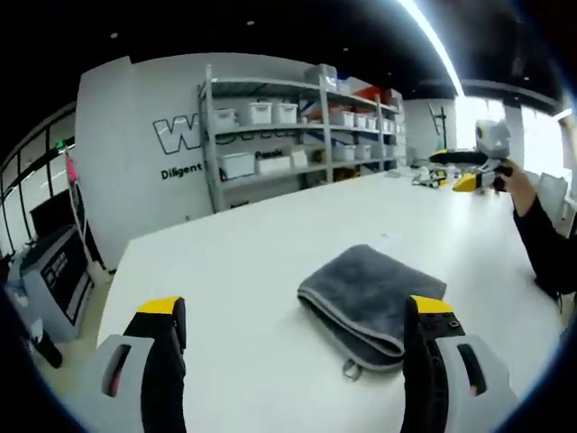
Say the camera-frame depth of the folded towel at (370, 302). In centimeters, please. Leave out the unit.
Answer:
20.6
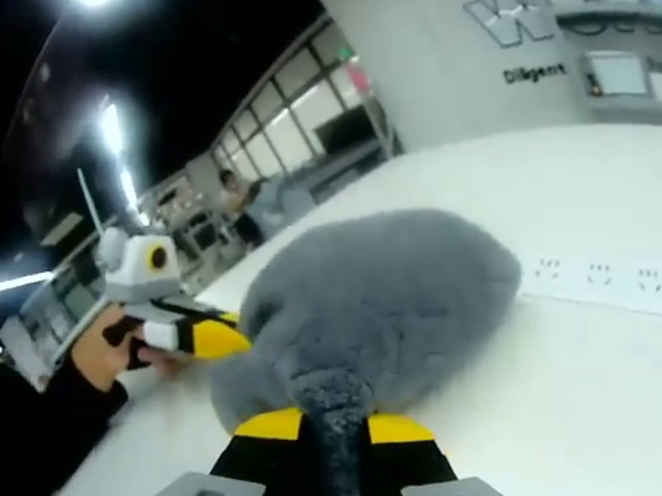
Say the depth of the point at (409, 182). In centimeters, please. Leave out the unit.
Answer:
55.1
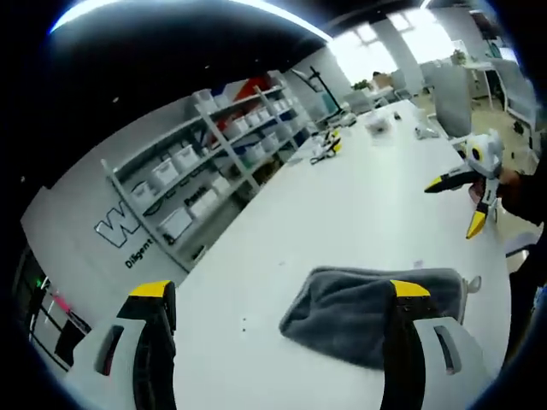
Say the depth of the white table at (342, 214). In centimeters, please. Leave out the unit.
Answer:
55.2
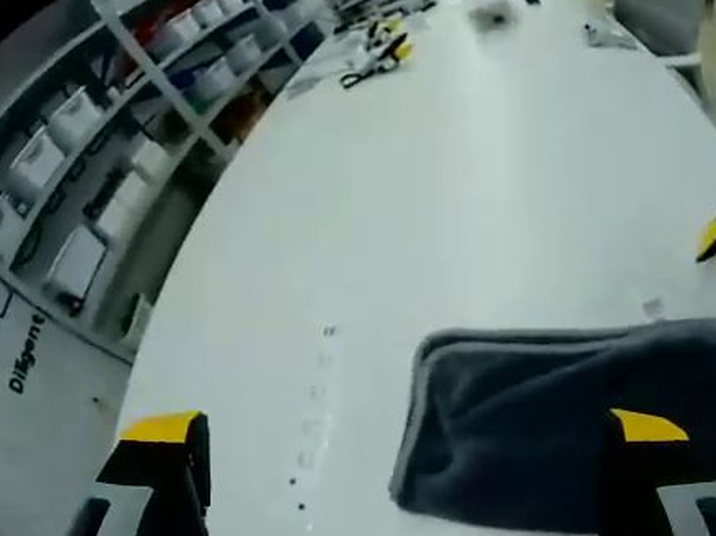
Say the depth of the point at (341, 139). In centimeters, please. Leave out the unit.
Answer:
72.4
